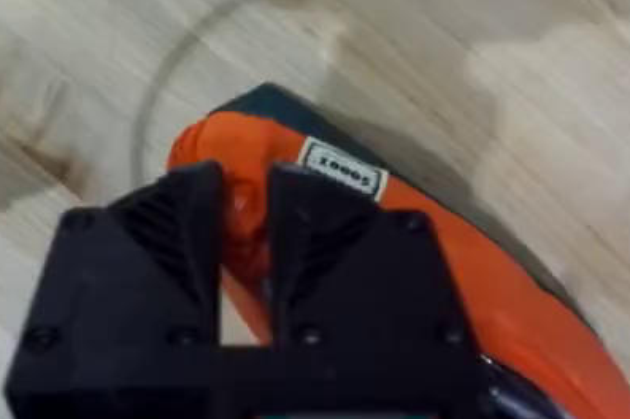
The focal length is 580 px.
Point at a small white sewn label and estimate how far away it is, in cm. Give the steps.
Pixel: (324, 159)
Edge pixels: (302, 148), (385, 188)
Apparent span = √((385 − 302)² + (188 − 148)²) = 92 px
Physical span ≈ 3.9 cm
Distance = focal length × physical span / apparent span = 580 × 3.9 / 92 = 24.6 cm
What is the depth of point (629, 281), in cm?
27.4
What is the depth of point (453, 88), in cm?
27.0
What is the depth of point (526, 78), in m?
0.264
